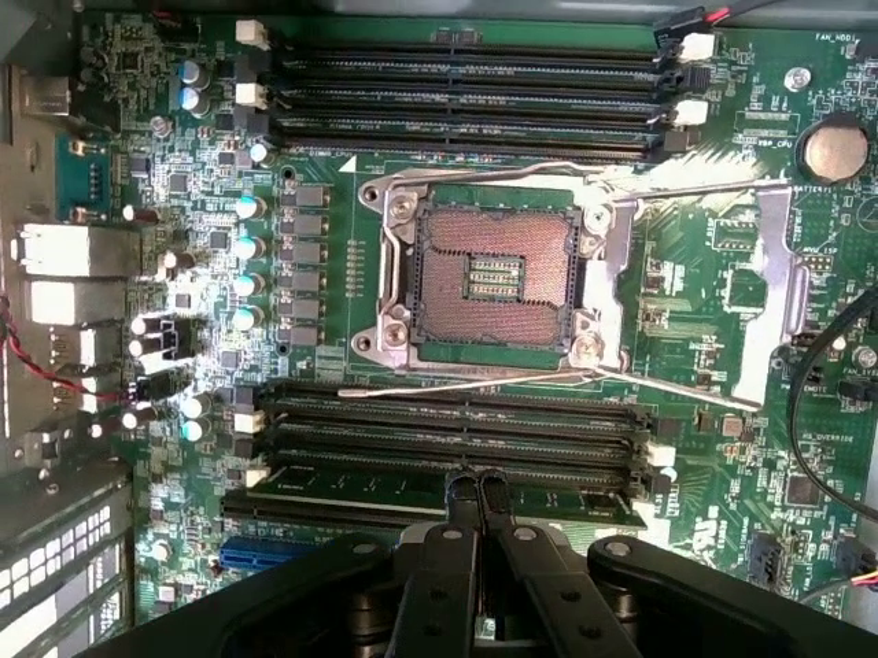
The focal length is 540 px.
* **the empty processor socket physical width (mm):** 57
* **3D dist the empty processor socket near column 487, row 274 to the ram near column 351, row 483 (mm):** 90
